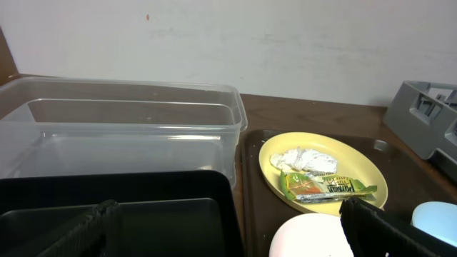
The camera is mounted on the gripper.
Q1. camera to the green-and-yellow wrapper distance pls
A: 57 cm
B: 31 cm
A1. B

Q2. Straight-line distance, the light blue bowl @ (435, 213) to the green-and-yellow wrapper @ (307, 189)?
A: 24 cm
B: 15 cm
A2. B

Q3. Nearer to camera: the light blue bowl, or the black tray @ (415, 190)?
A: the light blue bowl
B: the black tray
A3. A

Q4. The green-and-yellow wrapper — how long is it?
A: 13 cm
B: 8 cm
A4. A

